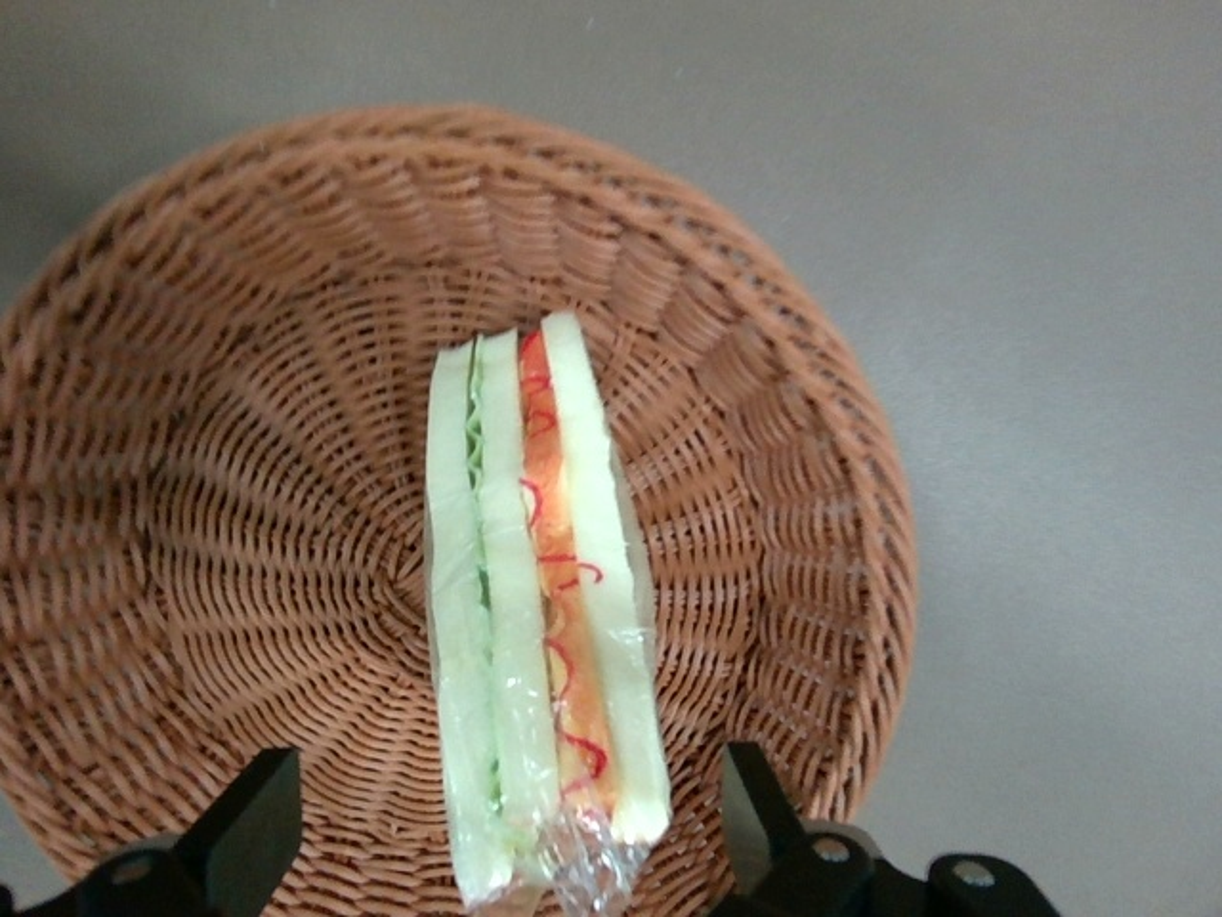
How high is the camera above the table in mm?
Approximately 267 mm
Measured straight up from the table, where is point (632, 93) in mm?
Approximately 0 mm
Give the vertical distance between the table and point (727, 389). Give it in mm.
Approximately 23 mm
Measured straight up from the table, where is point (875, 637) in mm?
Approximately 62 mm
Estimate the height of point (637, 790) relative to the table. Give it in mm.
Approximately 125 mm
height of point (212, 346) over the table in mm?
Approximately 17 mm
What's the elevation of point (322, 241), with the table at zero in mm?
Approximately 31 mm
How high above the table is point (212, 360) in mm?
Approximately 15 mm
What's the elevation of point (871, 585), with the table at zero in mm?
Approximately 60 mm
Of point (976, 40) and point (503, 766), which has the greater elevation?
Point (503, 766)
